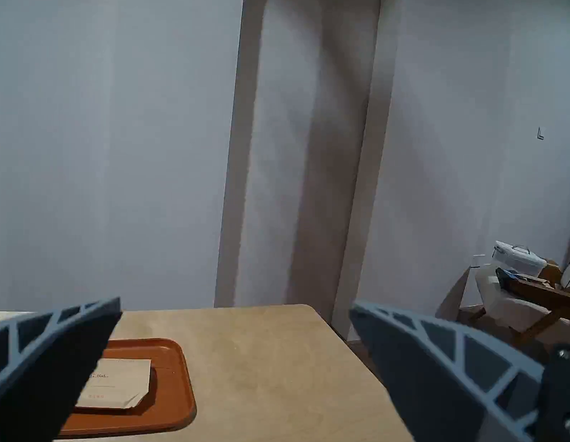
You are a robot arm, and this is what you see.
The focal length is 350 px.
> Find the distance between point (183, 213) and the camera. Roughly is fine. Spell it out.
one hundred forty-eight centimetres
> What's the depth to point (199, 221)? Roughly is fine. Spell it out.
one hundred fifty-two centimetres
> What distance separates point (178, 371) from the camera? Roughly is fine. Spell it out.
forty-eight centimetres
> camera to point (312, 321) distance pls
Roughly is fine. Spell it out.
sixty-eight centimetres
> Please give distance of point (476, 295) from point (178, 371). Roughly is fine. Spell it out.
two hundred fifty centimetres
